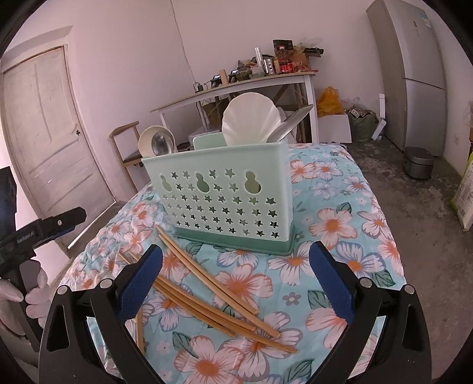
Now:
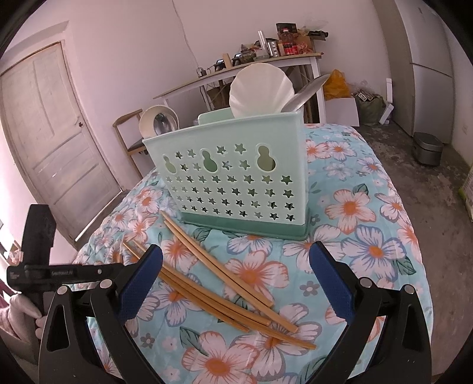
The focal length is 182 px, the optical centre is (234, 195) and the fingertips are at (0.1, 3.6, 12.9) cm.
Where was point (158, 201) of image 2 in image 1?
[153, 215]
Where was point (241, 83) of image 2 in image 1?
[232, 112]
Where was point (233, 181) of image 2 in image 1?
[223, 201]
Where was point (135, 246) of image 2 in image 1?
[130, 257]
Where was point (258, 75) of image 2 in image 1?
[248, 105]
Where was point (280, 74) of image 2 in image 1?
[268, 104]
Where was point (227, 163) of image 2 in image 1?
[218, 185]
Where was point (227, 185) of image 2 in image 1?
[217, 205]
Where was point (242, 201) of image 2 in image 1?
[231, 219]
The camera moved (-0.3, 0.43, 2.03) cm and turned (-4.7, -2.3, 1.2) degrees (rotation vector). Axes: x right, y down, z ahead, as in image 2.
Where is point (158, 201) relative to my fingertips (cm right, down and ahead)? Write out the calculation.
Match in image 1: (153, 215)
Lens distortion: small
With the camera's turn undone = (153, 215) rotated by (4.7, 2.3, -1.2) degrees = (162, 201)
Shift in x = 162 - 158 = 4 px, too small to triangulate
Estimated depth ≈ 30.9 cm
Right of the camera ≈ -13.7 cm
Down from the camera ≈ 1.0 cm
From the fingertips = (right, down, depth) - fingertips = (-13.7, 1.0, 30.9) - (0.1, 3.6, 12.9) = (-13.8, -2.6, 18.0) cm
Between the fingers? no
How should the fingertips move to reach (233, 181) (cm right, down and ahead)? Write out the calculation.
Match in image 1: (223, 201)
Lens distortion: small
With the camera's turn undone = (223, 201) rotated by (4.7, 2.3, -1.2) degrees = (230, 186)
Shift in y = 186 - 181 = 5 px, too small to triangulate
Estimated depth ≈ 18.3 cm
Right of the camera = (x - centre x) × depth / focal length = (233 - 234) × 18.3 / 182 = -0.1 cm
Down from the camera = (y - centre y) × depth / focal length = (181 - 195) × 18.3 / 182 = -1.4 cm
From the fingertips = (right, down, depth) - fingertips = (-0.1, -1.4, 18.3) - (0.1, 3.6, 12.9) = (-0.2, -5.0, 5.4) cm
Between the fingers? no
